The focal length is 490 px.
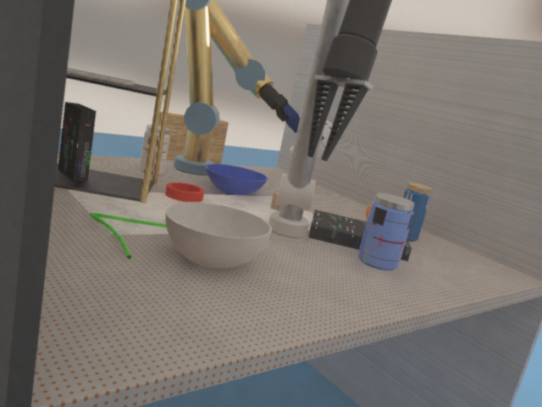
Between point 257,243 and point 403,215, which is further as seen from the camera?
point 403,215

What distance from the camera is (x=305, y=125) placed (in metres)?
1.01

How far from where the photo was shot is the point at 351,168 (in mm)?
1633

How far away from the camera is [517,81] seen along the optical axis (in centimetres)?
121.7

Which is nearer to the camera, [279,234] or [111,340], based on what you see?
[111,340]

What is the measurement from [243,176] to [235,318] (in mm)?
817

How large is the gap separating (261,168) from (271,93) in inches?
14.45

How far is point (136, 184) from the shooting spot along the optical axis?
122.4 centimetres

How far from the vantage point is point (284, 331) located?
0.67 meters

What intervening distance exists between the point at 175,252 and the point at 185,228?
0.361ft

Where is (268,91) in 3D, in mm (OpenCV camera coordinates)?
(-7, -349, 1551)

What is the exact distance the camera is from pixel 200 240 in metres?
0.77

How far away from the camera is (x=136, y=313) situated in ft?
2.09

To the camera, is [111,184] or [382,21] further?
[111,184]

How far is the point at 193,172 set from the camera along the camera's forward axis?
1.49 m

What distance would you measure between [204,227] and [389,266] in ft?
1.25

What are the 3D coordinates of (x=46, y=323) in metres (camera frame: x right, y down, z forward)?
(-0.259, 0.138, 0.574)
